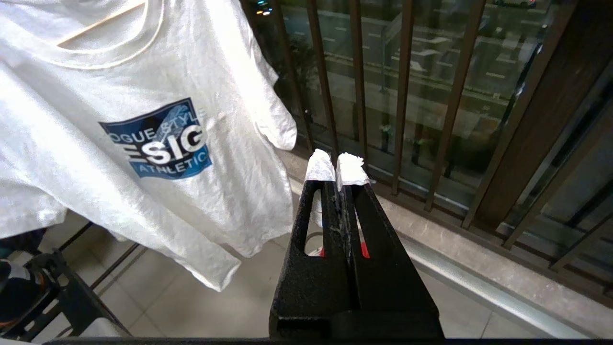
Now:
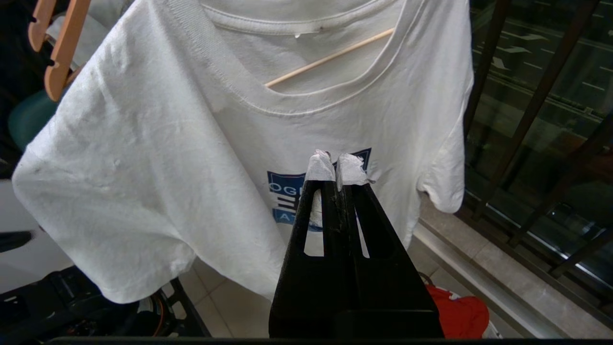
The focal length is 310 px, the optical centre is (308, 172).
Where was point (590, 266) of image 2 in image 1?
[447, 194]
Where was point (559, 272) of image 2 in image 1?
[430, 206]
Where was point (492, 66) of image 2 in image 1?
[326, 43]
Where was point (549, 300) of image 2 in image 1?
[428, 231]
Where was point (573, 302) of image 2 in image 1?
[445, 227]
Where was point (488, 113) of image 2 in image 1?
[340, 83]
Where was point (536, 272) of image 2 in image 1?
[416, 211]
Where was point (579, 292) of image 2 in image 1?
[446, 217]
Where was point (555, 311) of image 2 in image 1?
[433, 238]
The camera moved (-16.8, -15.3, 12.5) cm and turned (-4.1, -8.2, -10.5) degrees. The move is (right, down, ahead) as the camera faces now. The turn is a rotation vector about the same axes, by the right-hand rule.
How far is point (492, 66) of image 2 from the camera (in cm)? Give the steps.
In image 1: (326, 43)
Lens distortion: small
Without the rotation = (326, 43) rotated by (4.1, 8.2, 10.5) degrees = (399, 23)
Parallax in x = 399 - 492 = -93 px
Pixels from centre = 399 - 308 = 91 px
Depth = (focal length * move right - pixels from centre * move ahead) / parallax = (310 * (-16.8) - 91 * 12.5) / (-93) = (-5208 - 1137.5) / (-93) = -6345.5 / (-93) = 68.2 cm
